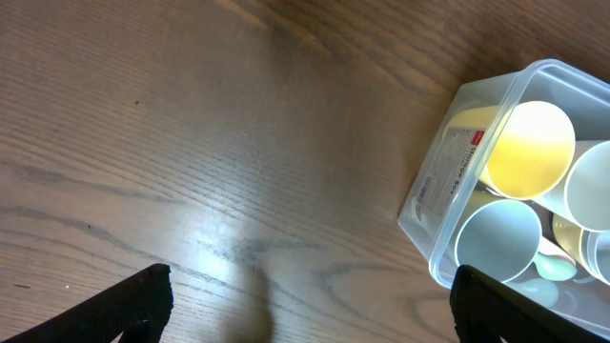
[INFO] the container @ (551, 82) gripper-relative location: right by 183 mm, then up by 32 mm, then forward by 165 mm
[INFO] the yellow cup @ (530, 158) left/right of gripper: right
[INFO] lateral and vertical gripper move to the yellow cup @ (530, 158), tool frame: right by 186 mm, then down by 30 mm
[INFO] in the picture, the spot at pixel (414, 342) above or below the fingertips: below
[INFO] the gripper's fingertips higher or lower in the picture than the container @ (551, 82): lower
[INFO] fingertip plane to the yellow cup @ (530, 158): 164 mm
